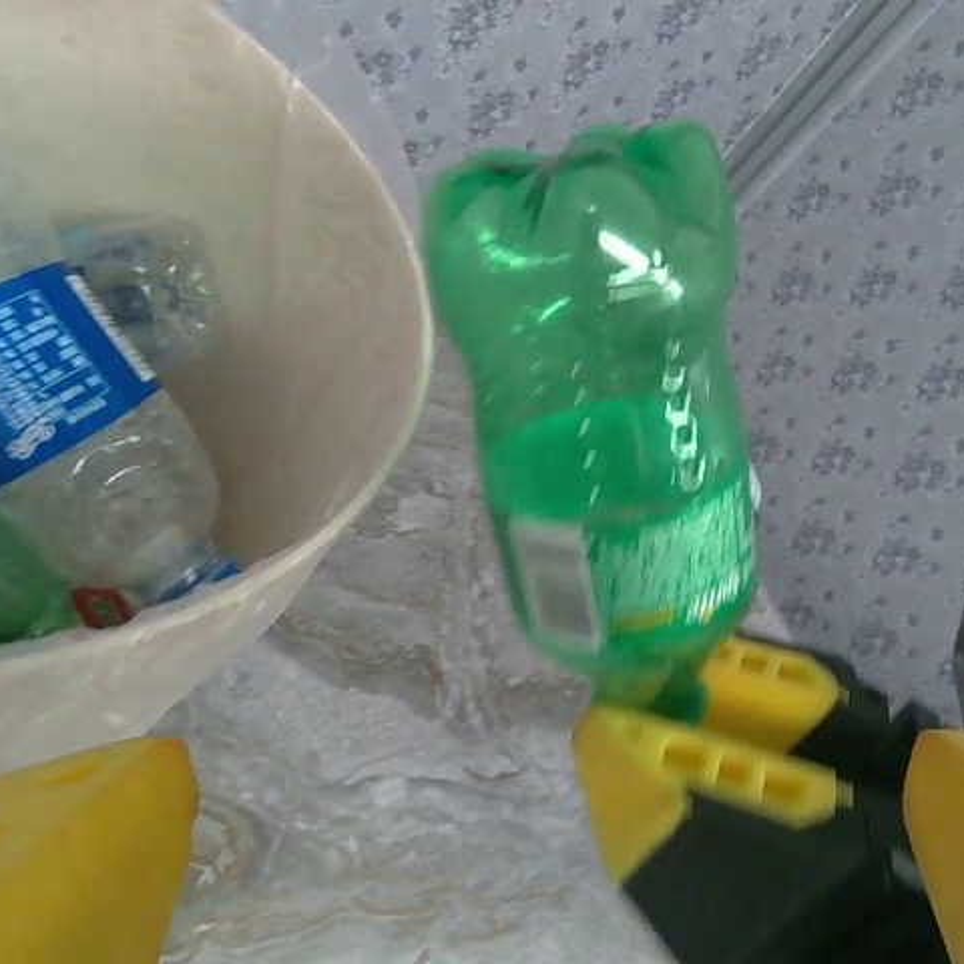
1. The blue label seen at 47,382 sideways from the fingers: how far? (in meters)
Left: 0.125 m
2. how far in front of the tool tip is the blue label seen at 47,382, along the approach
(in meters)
Approx. 0.117 m
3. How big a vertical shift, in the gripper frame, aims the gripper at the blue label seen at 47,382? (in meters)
Up: 0.010 m
